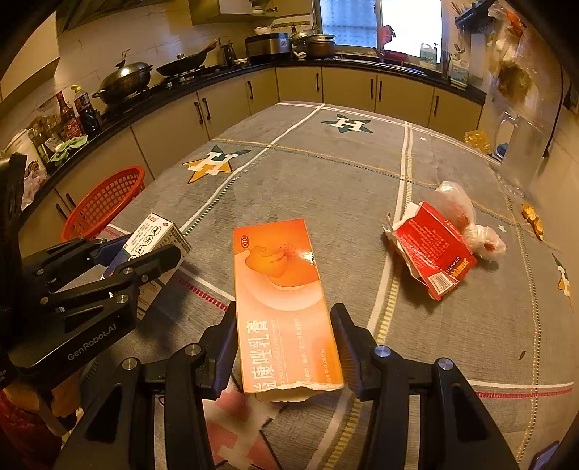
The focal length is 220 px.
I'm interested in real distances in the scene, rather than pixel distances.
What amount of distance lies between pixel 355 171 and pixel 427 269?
0.17m

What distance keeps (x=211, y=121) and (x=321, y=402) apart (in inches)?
49.41

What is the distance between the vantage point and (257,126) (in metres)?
0.39

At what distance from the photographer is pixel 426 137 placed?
1.151 ft

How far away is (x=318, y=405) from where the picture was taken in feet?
0.38

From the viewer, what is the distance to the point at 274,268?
12.1cm

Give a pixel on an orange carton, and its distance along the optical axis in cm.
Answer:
(282, 300), 10.9 cm

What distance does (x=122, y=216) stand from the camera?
24.7 cm

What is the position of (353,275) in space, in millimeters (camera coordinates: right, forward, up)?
(56, 177, -22)

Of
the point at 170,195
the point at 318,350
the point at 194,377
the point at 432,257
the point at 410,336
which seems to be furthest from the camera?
the point at 170,195

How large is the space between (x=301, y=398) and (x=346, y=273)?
111mm

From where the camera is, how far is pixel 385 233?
0.606 ft

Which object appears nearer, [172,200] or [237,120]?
[172,200]

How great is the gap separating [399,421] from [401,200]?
238mm

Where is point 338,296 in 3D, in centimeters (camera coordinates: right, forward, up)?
(4.1, 16.6, -3.7)

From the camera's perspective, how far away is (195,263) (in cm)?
19.5

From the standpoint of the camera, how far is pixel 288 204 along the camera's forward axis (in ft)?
0.77

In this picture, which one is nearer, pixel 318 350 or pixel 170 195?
pixel 318 350
